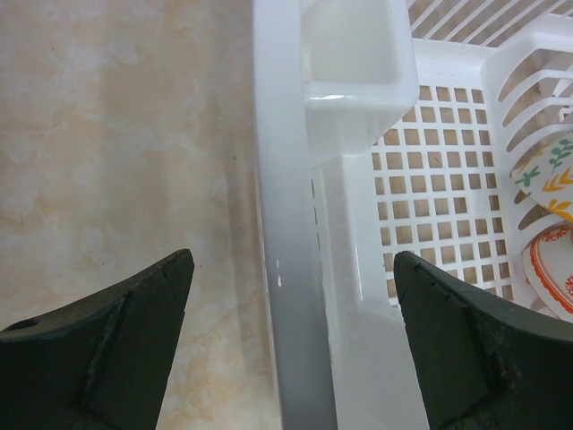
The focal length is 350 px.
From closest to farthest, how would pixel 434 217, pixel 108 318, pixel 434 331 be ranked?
pixel 108 318 → pixel 434 331 → pixel 434 217

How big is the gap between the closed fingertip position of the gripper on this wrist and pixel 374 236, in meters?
0.103

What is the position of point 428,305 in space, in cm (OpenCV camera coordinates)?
(4.4, 2.9, 11.1)

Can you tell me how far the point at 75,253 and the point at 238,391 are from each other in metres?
0.138

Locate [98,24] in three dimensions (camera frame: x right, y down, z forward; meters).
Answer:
(-0.131, -0.130, 0.236)

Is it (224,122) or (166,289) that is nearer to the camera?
(166,289)

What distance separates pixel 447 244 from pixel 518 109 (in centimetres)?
14.5

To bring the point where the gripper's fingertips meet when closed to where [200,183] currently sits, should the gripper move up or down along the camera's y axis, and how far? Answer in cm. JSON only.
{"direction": "up", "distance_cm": 4.2}

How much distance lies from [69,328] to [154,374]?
0.156 feet

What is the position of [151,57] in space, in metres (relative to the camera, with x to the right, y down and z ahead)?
(-0.098, -0.111, 0.244)

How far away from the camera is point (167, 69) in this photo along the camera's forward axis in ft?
0.809

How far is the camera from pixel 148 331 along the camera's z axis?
0.353 feet

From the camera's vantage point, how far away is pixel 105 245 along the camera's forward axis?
0.220 m

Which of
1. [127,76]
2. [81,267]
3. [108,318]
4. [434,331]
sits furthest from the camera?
[127,76]

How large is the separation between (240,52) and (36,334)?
247mm

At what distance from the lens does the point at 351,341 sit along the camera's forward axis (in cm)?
25.5

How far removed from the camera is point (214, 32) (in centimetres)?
26.0

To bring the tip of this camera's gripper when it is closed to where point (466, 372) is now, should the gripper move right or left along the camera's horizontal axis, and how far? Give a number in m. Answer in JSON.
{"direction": "right", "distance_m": 0.043}

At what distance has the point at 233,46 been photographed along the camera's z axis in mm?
264

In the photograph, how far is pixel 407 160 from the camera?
11.23 inches

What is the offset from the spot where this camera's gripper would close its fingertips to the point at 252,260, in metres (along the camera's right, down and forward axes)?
(-0.028, 0.012, 0.098)

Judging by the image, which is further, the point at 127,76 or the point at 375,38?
the point at 127,76

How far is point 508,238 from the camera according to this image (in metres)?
0.308

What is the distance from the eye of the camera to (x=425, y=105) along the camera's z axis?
0.298 m

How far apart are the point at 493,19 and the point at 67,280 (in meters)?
0.357

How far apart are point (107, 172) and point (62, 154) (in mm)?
29

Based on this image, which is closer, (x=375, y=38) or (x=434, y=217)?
(x=375, y=38)
